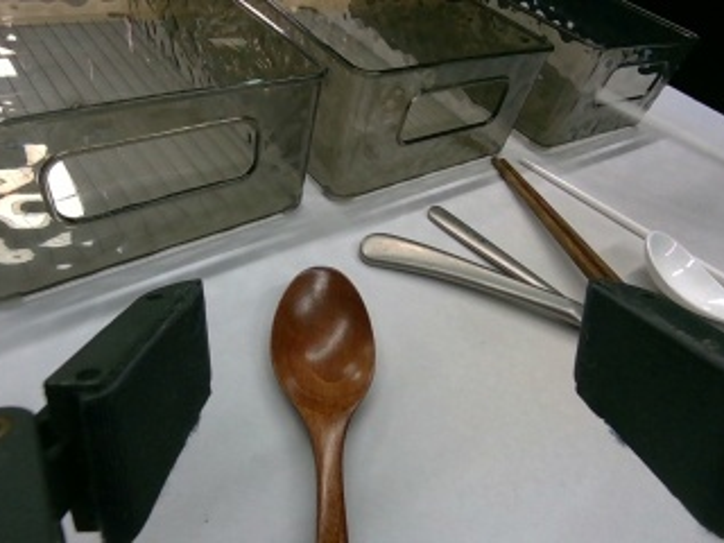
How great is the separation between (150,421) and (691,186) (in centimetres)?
42.9

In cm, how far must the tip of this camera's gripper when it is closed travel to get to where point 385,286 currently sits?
12.4

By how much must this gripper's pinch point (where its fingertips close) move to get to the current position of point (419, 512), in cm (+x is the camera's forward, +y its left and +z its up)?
(5.4, -1.2, -7.5)

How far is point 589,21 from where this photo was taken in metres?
0.448

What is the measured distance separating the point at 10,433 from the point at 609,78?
1.276 feet

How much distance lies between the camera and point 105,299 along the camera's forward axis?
199mm

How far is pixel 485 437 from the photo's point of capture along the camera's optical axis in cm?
19.3

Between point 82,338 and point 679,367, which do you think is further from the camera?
point 82,338

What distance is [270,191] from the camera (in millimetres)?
238

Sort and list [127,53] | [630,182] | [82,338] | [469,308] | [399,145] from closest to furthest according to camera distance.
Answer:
[82,338]
[469,308]
[399,145]
[127,53]
[630,182]

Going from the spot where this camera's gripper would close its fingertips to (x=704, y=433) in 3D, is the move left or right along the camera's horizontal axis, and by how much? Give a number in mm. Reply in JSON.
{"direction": "right", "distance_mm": 40}

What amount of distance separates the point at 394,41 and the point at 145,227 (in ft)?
0.985

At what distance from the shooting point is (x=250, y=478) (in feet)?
0.536

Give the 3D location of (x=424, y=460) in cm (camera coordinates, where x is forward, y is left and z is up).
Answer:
(18.1, -2.3, -7.0)

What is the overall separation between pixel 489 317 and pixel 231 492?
0.459 feet

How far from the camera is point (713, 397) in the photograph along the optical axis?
6.7 cm

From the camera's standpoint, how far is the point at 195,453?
165mm

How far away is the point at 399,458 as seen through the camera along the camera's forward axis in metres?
0.179

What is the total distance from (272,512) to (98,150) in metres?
0.137

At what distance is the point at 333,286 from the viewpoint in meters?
0.207

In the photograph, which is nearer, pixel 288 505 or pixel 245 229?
pixel 288 505

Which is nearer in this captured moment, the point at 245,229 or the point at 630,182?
the point at 245,229

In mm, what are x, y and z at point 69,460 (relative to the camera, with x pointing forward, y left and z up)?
(62, 38, -24)

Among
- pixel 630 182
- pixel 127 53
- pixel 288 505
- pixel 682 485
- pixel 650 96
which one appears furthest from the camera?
pixel 650 96

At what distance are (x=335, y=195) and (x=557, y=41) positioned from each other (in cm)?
18.7

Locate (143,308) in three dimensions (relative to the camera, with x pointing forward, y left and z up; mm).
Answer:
(83, 37, -6)

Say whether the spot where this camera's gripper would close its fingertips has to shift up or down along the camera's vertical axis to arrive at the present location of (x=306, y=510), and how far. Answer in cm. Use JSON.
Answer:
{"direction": "down", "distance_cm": 7.1}
